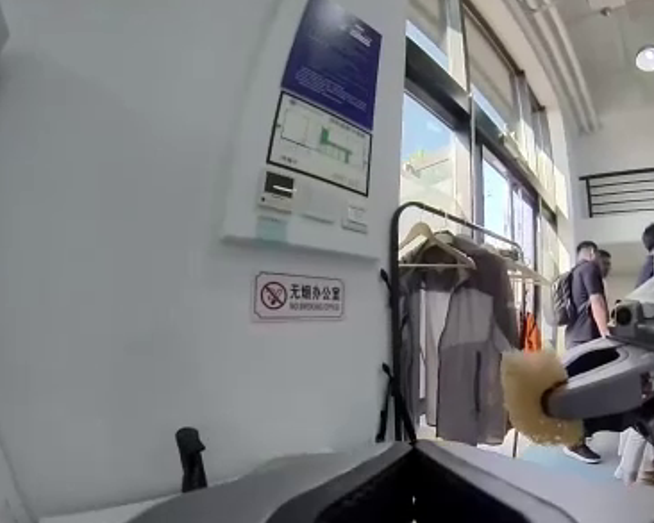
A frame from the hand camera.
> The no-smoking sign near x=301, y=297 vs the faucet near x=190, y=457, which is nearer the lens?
the faucet
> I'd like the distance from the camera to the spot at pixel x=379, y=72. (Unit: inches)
34.2 inches
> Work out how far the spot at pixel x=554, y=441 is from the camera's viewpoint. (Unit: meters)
0.122 meters
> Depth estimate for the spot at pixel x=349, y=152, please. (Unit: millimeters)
770 millimeters
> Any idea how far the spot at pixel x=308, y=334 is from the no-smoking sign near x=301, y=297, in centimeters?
9.9 centimeters
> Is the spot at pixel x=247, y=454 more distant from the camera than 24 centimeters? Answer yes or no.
yes
